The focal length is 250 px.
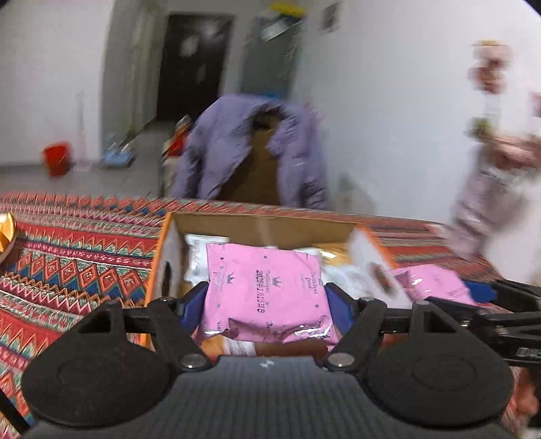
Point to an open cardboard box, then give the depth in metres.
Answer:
[264,225], 0.399 metres

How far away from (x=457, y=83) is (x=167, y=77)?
4.354 metres

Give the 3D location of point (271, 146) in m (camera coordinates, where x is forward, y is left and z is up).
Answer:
(1.052, -0.010, 0.341)

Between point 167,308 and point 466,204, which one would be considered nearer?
point 167,308

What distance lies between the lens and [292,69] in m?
2.436

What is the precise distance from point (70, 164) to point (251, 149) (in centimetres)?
230.7

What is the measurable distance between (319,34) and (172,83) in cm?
291.7

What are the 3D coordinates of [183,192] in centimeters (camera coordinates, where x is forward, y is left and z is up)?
(121.0, 43.0, 16.2)

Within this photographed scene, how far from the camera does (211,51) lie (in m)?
3.491

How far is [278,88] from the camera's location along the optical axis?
2552mm

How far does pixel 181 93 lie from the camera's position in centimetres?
381.0

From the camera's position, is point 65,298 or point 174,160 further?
point 174,160

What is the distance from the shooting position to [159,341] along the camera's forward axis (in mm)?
69

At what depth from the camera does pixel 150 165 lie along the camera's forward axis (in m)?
2.454

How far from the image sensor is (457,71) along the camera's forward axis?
609 millimetres

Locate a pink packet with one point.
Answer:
(264, 270)

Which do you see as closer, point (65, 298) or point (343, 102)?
point (65, 298)

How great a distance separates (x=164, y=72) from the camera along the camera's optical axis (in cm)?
351.9

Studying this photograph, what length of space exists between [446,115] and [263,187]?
2.817 ft

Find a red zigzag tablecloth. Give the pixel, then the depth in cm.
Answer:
[68,257], 30.7 cm
